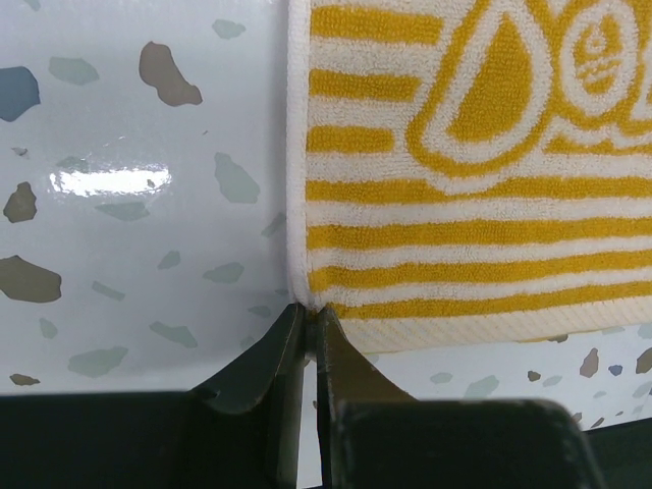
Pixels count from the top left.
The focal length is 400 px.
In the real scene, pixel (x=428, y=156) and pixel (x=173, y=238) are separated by 91 millimeters, point to point.
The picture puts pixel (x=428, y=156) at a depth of 137 millimeters.
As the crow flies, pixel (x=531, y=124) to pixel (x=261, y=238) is 105 millimeters.
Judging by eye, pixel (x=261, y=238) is 140 millimeters from the camera.
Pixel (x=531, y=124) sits 141 millimeters from the camera.
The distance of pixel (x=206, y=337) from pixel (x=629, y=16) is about 188 millimeters.
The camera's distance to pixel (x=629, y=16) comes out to 134 millimeters.
